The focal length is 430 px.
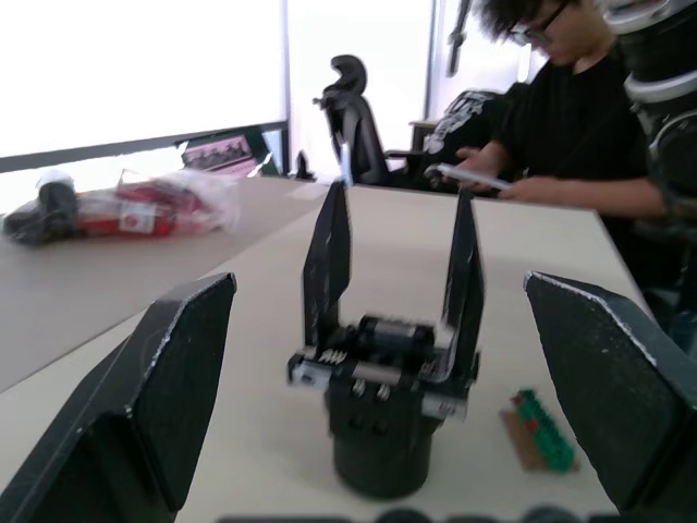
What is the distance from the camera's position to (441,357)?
0.187 meters

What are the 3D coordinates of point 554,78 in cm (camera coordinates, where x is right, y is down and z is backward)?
(46.0, -40.7, -95.0)

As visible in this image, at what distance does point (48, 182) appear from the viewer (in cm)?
46.2

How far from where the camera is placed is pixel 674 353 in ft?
0.208

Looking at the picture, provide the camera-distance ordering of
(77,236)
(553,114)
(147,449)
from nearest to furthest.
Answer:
1. (147,449)
2. (77,236)
3. (553,114)

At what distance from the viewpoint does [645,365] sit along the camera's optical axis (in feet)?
0.205

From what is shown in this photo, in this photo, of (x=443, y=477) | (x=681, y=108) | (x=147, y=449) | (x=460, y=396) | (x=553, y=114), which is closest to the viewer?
(x=147, y=449)

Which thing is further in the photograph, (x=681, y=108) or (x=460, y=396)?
(x=681, y=108)

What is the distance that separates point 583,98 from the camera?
0.906 metres

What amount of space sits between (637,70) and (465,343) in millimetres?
248

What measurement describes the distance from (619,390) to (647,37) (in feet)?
0.966

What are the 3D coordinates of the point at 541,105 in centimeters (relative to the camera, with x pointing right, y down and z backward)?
(44.1, -35.6, -97.4)

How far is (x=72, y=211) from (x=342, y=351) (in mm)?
411

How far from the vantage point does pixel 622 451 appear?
0.067 metres

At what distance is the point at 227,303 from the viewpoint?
94mm

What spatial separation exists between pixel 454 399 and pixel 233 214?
43.3 centimetres

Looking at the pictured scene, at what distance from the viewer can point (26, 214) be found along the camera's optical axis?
17.50 inches

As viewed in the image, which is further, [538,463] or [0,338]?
[0,338]

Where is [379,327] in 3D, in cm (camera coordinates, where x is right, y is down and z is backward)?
(1.4, 3.1, -20.1)

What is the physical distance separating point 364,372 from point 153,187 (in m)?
0.446

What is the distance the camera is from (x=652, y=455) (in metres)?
0.061

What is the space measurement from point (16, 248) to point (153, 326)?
529 millimetres

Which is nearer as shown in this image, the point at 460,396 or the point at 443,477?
the point at 460,396
